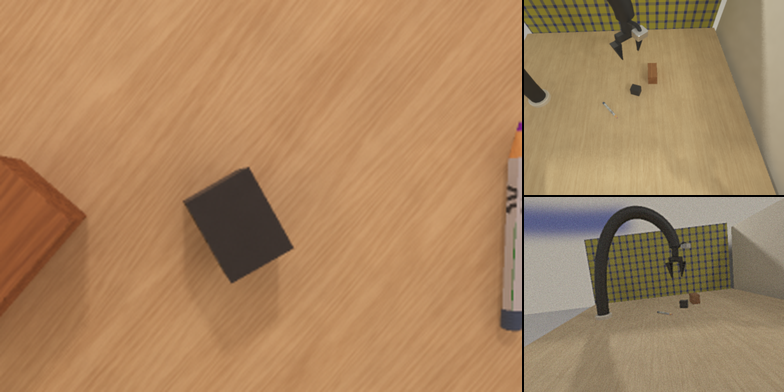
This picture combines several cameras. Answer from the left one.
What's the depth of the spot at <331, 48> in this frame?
Approx. 32.3cm.
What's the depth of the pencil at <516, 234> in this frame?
Approx. 33.0cm.
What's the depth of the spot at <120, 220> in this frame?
Approx. 30.6cm.
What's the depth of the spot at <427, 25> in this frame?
Approx. 33.0cm.
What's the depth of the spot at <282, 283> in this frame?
Approx. 32.1cm.
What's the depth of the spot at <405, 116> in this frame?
Approx. 32.9cm.
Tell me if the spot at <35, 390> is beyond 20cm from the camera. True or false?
True.
